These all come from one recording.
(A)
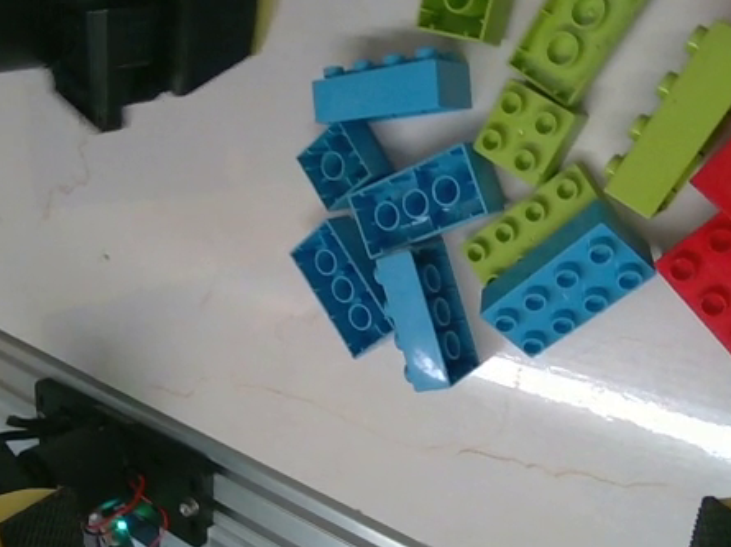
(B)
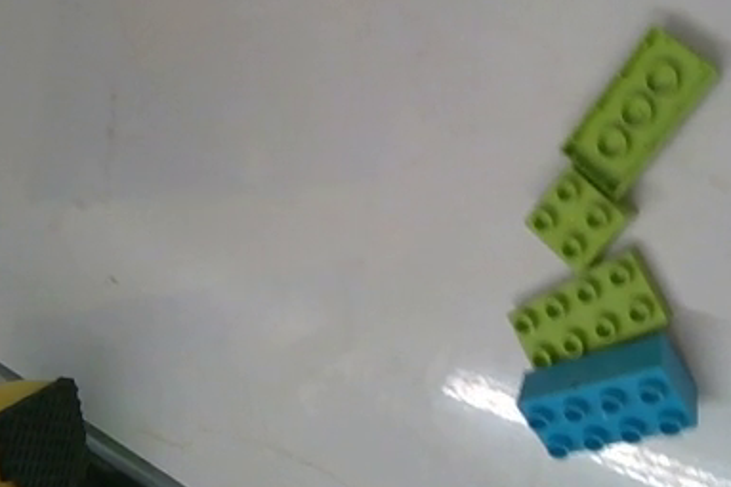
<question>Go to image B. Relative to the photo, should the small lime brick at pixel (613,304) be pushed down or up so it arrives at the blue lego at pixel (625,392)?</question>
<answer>down</answer>
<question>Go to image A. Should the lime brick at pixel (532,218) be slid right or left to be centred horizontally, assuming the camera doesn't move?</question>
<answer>left</answer>
